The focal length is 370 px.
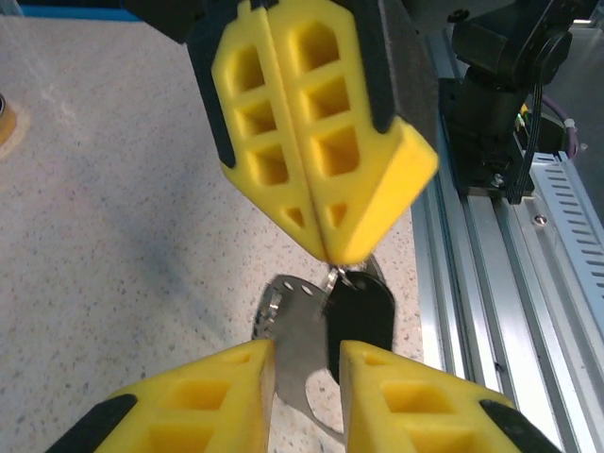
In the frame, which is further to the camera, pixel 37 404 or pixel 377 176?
pixel 37 404

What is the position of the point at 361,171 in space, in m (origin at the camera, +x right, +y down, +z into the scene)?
(0.013, -0.012, 0.082)

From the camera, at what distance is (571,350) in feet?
0.826

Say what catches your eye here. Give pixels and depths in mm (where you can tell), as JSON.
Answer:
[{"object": "aluminium rail", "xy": [491, 283], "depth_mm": 287}, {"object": "small silver key", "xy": [300, 326]}, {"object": "black tag", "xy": [363, 316]}]

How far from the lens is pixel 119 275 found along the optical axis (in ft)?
0.965

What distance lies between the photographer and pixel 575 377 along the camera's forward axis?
241 millimetres

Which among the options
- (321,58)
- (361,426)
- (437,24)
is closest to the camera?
(361,426)

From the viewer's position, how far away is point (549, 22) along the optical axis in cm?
28.0

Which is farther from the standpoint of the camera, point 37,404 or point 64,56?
point 64,56

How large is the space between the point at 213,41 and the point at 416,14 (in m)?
0.065

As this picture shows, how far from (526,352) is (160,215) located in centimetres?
31.1

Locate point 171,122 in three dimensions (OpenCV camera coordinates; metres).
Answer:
(-0.151, -0.120, 0.424)

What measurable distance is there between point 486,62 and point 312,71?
0.301 meters

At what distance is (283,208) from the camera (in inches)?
3.70

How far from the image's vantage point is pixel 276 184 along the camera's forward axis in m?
0.093

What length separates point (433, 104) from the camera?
0.336 ft

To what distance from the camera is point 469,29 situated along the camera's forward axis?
31.5cm

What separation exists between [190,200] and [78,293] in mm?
120
